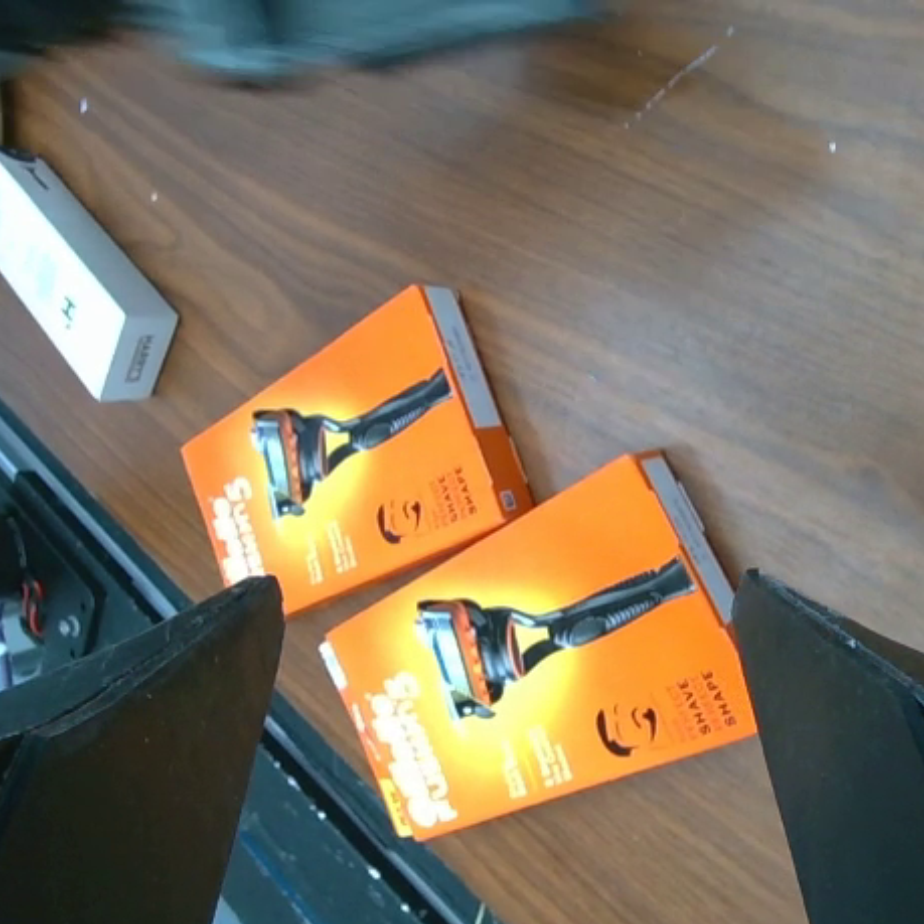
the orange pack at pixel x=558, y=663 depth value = 0.29 meters
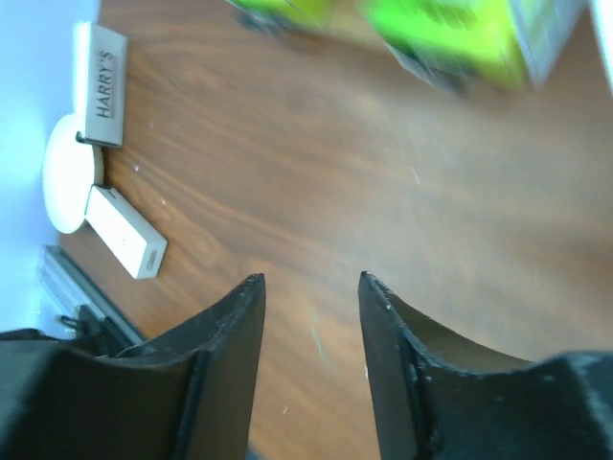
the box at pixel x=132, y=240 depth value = 0.50 meters
